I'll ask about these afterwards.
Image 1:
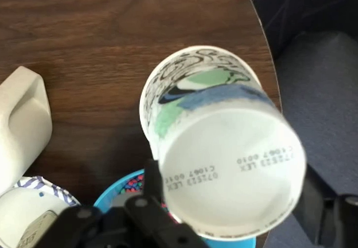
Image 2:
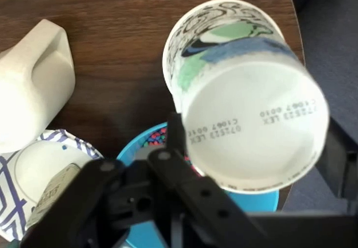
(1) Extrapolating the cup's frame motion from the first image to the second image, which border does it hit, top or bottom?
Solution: top
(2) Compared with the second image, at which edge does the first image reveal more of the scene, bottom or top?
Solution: top
